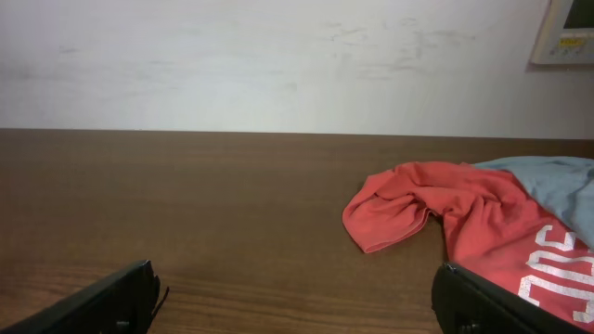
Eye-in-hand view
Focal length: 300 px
fingertips to the red T-shirt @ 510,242 = 12 inches
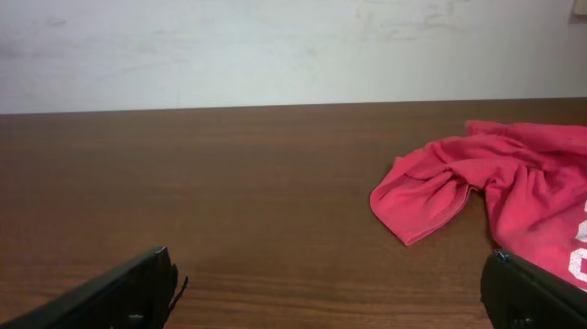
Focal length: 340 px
fingertips to the red lettered shirt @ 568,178 = 13 inches
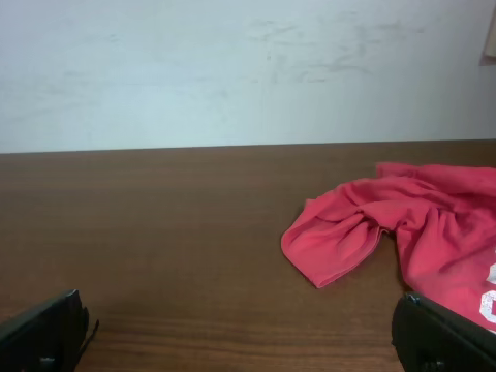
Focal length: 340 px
fingertips to the red lettered shirt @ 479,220 = 13 inches
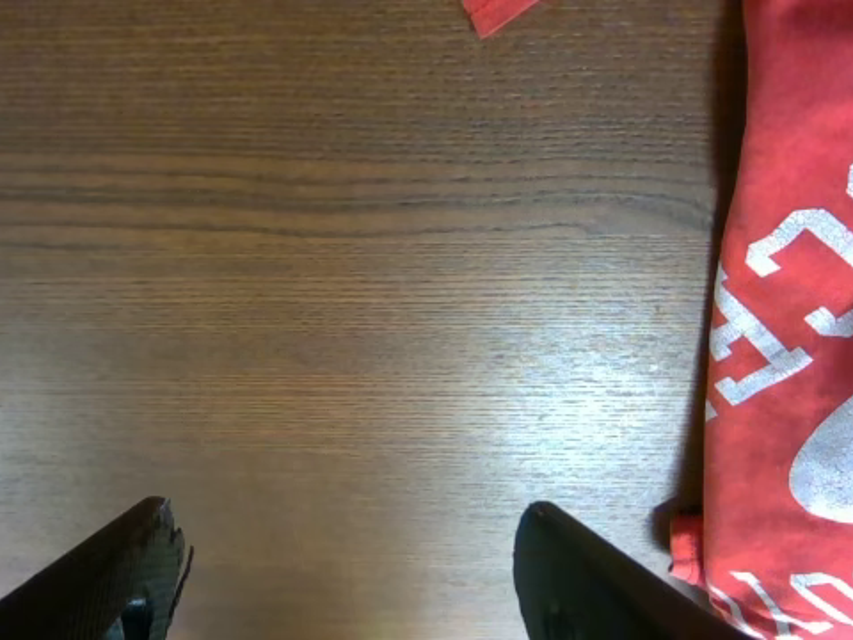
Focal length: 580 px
fingertips to the red lettered shirt @ 809,541 = 9 inches
